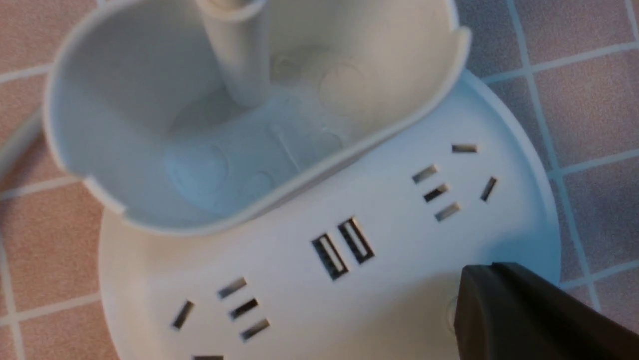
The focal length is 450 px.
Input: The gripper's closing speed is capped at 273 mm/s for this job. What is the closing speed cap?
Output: The closing speed is capped at 273 mm/s.
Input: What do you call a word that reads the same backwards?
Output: A palindrome
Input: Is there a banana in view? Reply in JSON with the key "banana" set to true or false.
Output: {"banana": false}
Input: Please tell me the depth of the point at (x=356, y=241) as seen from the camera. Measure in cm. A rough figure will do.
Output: 12 cm.
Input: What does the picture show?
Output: A close-up of a round white plastic base with dark slots and an open white holder on it, resting on a tiled surface, with a dark gripper part at the lower right.
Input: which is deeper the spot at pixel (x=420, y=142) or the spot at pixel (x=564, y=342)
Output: The spot at pixel (x=420, y=142).
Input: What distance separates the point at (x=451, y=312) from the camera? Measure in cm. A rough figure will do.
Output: 12 cm.
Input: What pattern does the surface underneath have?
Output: Square tiles with pale lines
